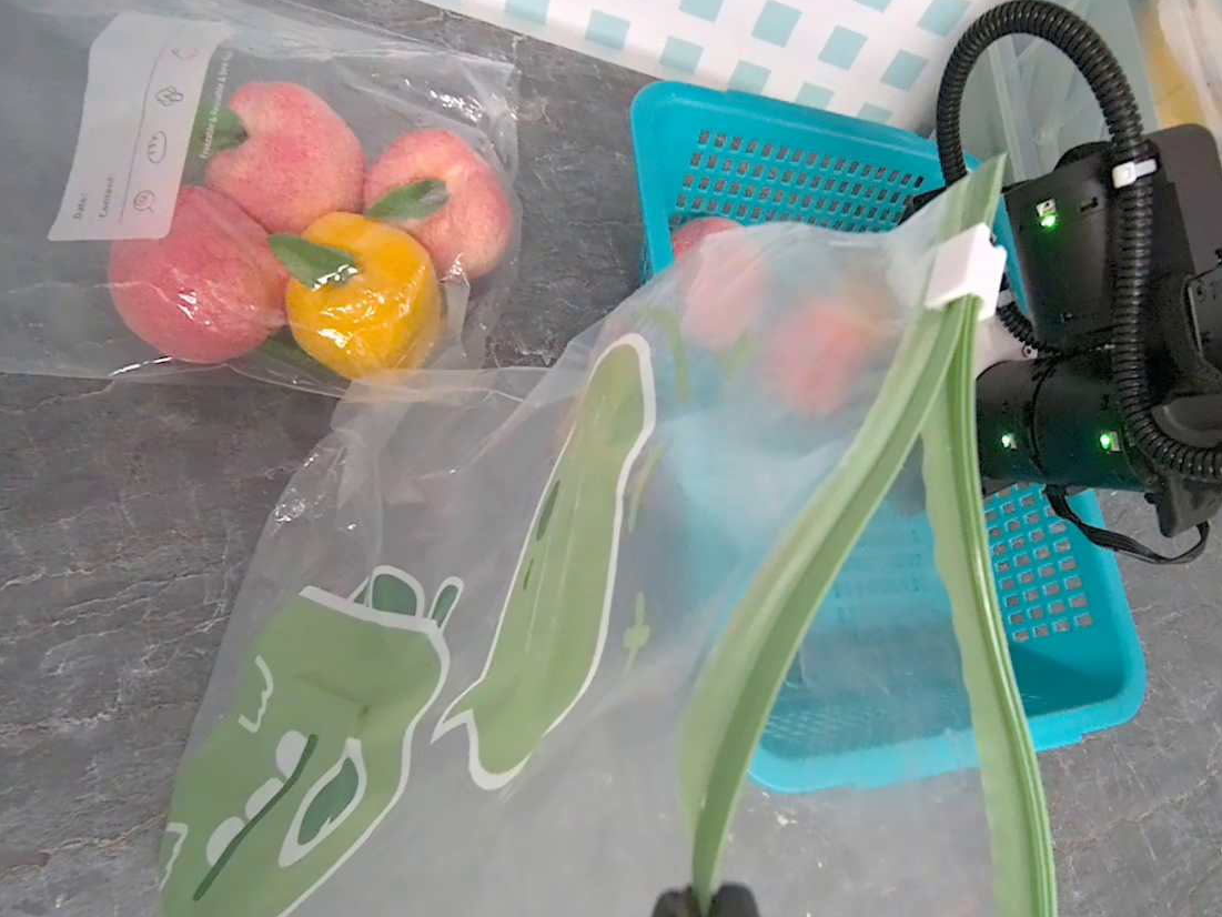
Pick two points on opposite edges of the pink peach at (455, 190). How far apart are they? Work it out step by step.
Physical size ≈ 5.5 cm
Opposite edges: (417, 238), (482, 158)
Apparent size = √((482 − 417)² + (238 − 158)²) = 103 px
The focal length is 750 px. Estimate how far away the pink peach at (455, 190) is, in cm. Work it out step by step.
Distance from the camera = focal length × physical size ÷ apparent size = 750 × 5.5 ÷ 103 = 40.0 cm
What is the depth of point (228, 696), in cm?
31.4
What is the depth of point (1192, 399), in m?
0.240
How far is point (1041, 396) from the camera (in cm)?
28.5
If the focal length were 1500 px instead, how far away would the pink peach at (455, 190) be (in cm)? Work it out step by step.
Distance from the camera = focal length × physical size ÷ apparent size = 1500 × 5.5 ÷ 103 = 80.1 cm
